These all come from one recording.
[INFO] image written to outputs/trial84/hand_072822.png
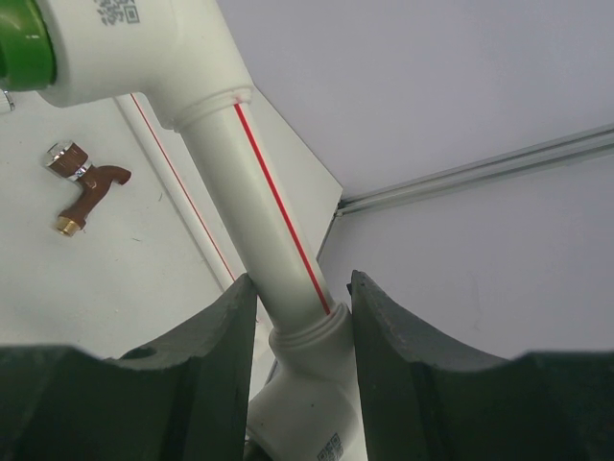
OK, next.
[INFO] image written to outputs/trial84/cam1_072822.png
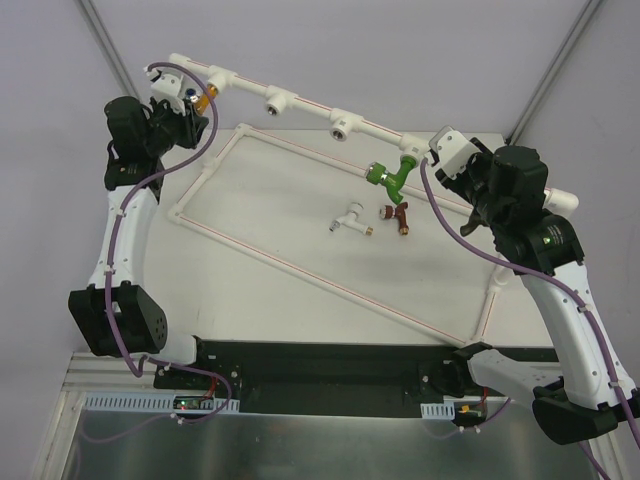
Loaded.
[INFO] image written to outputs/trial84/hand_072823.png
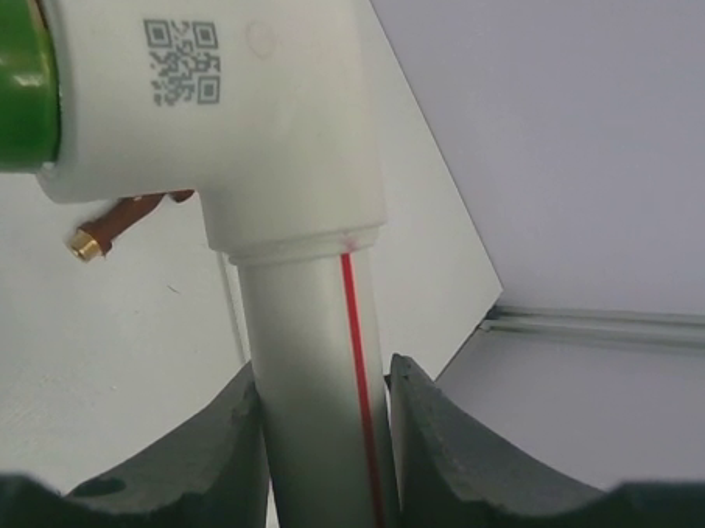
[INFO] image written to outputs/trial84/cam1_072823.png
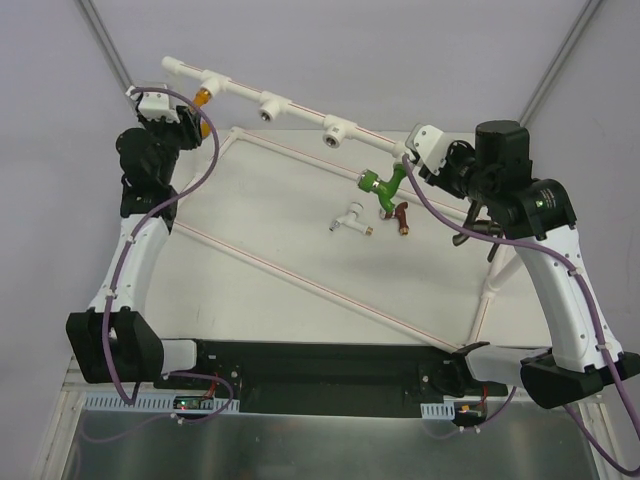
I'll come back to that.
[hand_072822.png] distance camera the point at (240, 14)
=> 22.6 inches
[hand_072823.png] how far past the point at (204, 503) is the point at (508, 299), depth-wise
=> 29.3 inches
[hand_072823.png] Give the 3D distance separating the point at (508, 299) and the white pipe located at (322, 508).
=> 28.7 inches
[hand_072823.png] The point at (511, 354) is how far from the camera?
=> 30.5 inches
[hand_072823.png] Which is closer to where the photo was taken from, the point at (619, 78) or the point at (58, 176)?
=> the point at (58, 176)
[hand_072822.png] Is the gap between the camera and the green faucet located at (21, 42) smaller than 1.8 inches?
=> no
